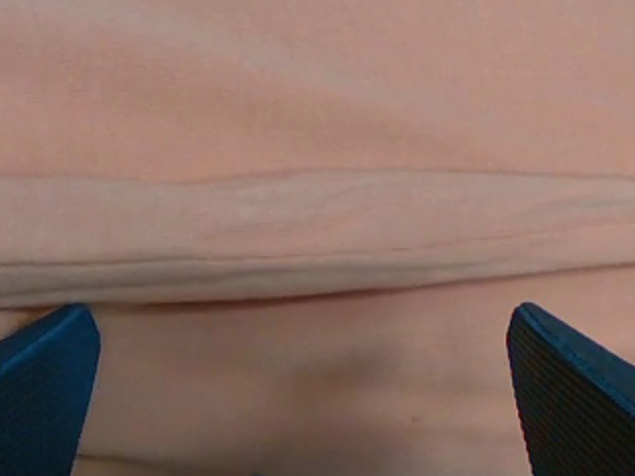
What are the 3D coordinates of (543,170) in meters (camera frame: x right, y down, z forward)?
(0.059, -0.018, 0.203)

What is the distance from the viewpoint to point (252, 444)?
164mm

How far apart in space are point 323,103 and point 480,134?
0.043 meters

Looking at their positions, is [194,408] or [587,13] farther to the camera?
[587,13]

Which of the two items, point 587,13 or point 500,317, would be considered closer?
point 500,317

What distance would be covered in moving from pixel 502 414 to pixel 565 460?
7.2cm

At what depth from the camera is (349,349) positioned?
6.92 inches

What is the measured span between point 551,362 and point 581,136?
104mm

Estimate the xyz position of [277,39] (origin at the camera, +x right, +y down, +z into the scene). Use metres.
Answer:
(-0.009, -0.046, 0.181)

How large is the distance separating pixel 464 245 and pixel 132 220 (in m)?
0.079

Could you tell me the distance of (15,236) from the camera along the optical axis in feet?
0.503

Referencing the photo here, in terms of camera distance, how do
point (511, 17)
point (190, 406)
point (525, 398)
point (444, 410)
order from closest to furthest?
point (525, 398) → point (190, 406) → point (444, 410) → point (511, 17)

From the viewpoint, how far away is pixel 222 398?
164 millimetres

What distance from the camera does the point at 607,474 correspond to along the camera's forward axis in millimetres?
99

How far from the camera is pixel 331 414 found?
172 mm

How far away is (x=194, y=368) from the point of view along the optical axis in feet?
0.533

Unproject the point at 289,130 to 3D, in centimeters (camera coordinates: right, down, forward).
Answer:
(-0.6, -2.4, 17.9)

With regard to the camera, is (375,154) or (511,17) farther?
(511,17)

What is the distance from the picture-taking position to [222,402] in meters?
0.164

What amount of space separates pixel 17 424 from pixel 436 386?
0.321 feet

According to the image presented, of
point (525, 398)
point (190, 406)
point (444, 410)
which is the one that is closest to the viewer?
point (525, 398)

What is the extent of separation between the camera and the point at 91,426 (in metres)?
0.153

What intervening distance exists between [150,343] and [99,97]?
5.2cm
